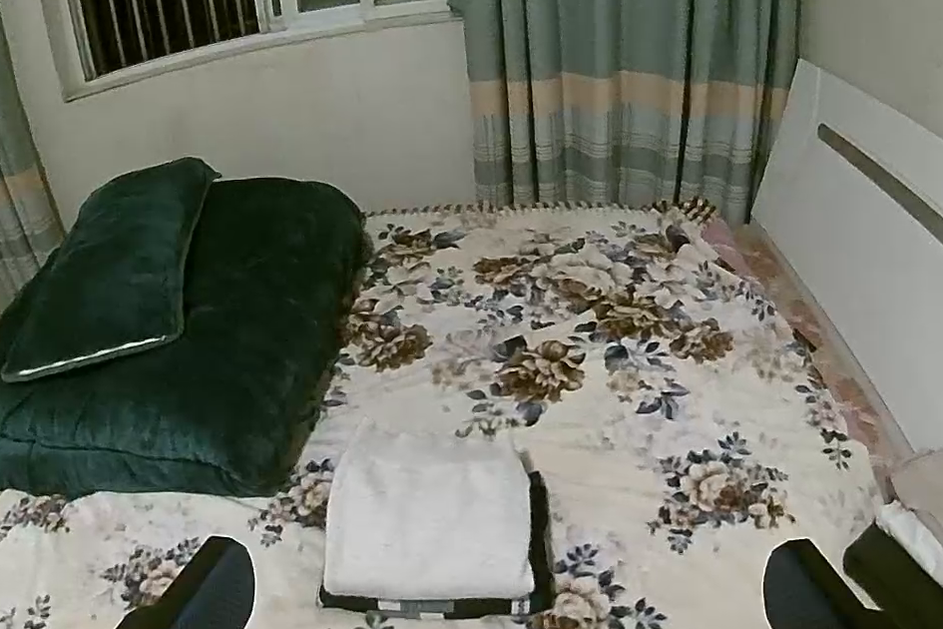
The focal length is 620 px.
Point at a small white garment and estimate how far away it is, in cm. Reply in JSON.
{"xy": [425, 514], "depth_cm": 76.8}
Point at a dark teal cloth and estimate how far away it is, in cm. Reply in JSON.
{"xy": [110, 298], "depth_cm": 100.4}
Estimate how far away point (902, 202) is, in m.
1.07
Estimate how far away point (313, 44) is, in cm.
162.5
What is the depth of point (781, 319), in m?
1.22
